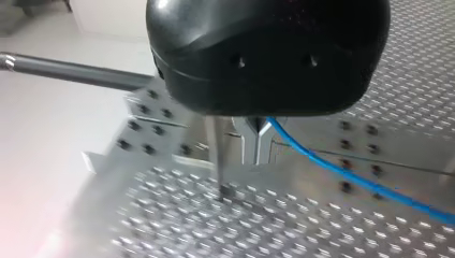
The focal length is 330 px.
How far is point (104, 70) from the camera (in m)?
0.512
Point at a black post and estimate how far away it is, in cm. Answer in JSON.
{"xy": [114, 79], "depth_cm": 50.5}
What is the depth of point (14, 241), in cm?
105.8
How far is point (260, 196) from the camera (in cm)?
32.3
